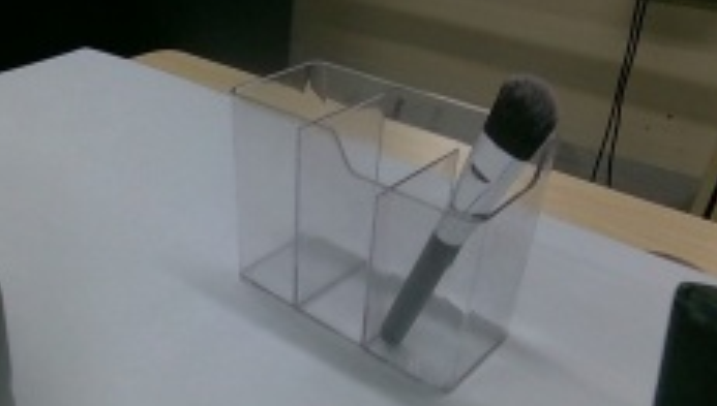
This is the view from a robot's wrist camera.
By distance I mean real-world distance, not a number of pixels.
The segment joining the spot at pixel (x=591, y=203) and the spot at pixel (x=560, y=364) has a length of 8.0 in.
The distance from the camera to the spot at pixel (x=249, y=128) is 11.6 in.
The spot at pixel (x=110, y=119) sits 20.0 in from the camera.
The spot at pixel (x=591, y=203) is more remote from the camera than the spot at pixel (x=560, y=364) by 7.0 in.
